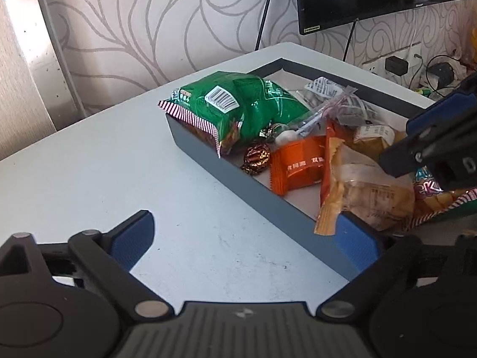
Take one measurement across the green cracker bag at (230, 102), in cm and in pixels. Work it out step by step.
Physical size: about 7.1 cm
Endpoints: (215, 72), (249, 140)
Size in the image = sqrt((249 - 215)^2 + (140 - 72)^2) = 76 px
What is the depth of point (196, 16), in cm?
57.1
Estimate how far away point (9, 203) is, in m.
0.298
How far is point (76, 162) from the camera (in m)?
0.346
